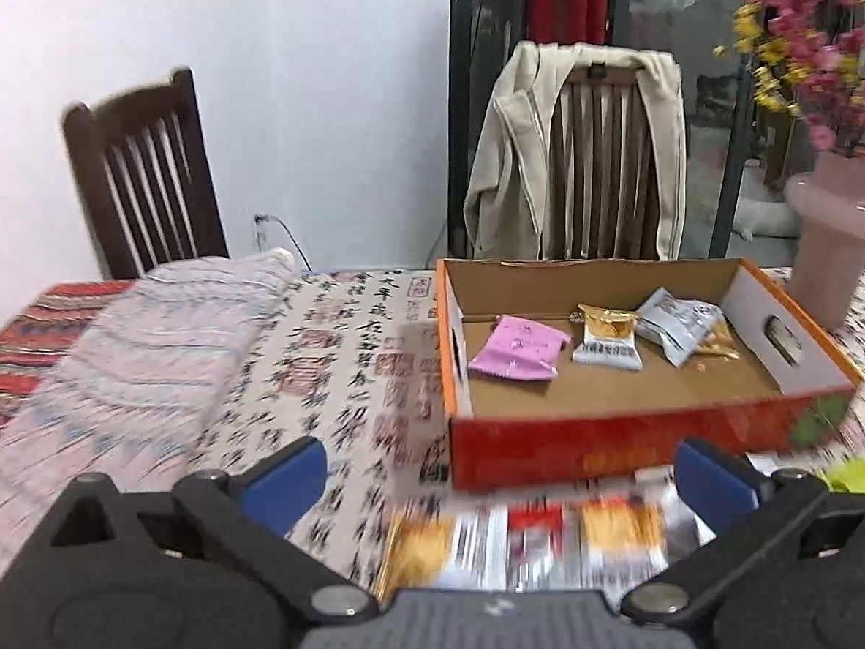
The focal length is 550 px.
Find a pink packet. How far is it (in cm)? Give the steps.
Pixel: (519, 349)
Edge pixels: (487, 340), (557, 364)
Size in pixels = √((557 - 487)² + (364 - 340)²) = 74 px
True size ≈ 6.4 cm
Depth = focal length × true size / size in pixels = 550 × 6.4 / 74 = 47.6 cm
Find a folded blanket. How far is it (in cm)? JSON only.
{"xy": [124, 349], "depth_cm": 43.8}
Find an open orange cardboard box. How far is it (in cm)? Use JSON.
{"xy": [548, 451], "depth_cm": 33.8}
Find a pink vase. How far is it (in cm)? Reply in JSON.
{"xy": [841, 239], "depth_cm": 50.6}
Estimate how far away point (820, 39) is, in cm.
40.6
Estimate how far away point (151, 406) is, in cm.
37.8
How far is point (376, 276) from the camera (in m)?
0.62
